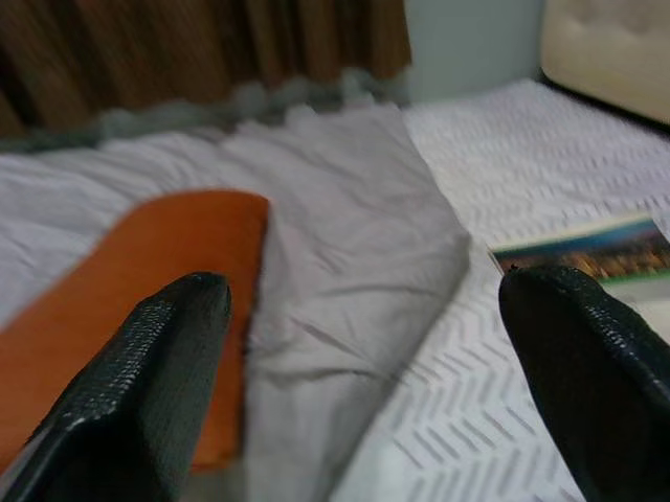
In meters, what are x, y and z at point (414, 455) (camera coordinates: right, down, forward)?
(0.064, 0.173, 0.356)

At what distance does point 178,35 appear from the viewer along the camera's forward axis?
2.793 feet

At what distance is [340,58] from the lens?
954 millimetres

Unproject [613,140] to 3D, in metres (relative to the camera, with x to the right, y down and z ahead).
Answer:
(0.503, -0.202, 0.768)

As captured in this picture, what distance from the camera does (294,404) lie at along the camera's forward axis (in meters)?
0.354

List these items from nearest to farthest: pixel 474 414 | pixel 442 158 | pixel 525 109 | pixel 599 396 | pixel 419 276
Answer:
pixel 599 396 → pixel 474 414 → pixel 419 276 → pixel 442 158 → pixel 525 109

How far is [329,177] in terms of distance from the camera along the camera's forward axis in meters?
0.773

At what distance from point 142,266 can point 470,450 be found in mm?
339

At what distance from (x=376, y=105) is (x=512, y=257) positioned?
0.628 metres

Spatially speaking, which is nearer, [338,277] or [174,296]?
[174,296]

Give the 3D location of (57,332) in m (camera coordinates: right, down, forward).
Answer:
(-0.221, 0.064, 0.330)

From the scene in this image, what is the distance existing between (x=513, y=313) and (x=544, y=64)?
113.8 cm

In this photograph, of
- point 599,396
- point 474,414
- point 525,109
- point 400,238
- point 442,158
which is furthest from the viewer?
point 525,109

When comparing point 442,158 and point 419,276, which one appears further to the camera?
point 442,158

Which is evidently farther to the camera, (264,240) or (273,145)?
(273,145)

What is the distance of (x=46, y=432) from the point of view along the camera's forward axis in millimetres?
56

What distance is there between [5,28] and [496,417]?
113.0cm

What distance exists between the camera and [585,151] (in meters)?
0.752

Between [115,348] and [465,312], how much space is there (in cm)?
45.2

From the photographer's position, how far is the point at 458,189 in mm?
711

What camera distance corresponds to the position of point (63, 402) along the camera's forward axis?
59mm

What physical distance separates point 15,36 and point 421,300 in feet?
3.283

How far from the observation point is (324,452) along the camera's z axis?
1.075 ft
